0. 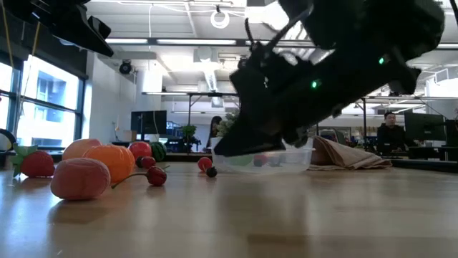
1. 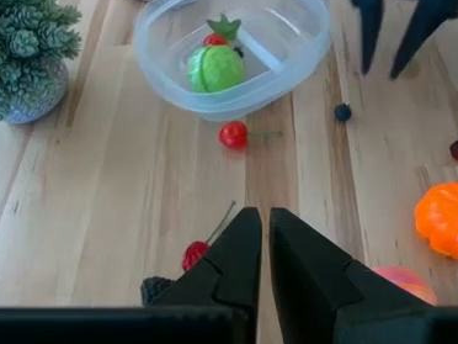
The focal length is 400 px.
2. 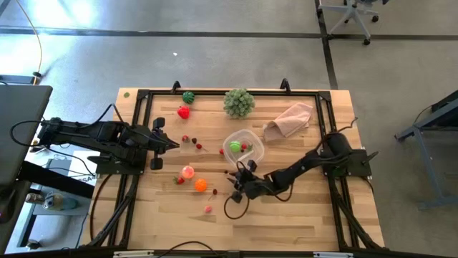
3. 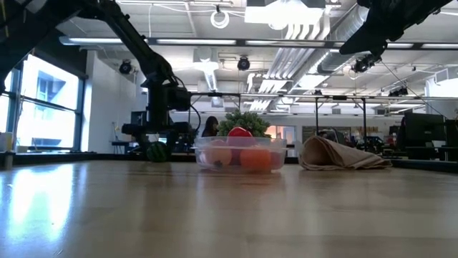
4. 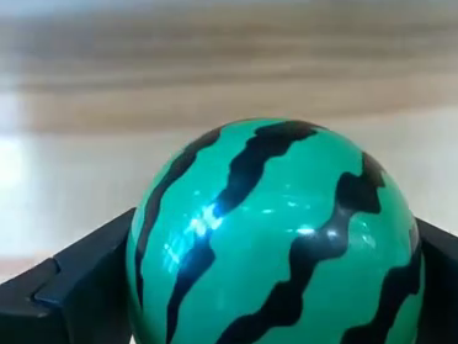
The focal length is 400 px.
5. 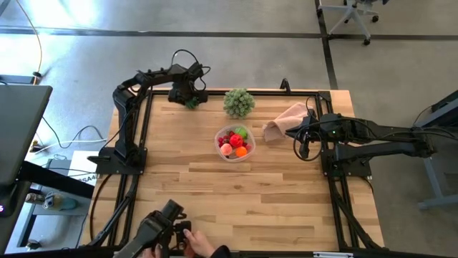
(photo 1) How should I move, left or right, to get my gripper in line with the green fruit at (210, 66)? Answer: left
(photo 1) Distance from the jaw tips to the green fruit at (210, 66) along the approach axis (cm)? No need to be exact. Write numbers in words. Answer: twenty-seven centimetres
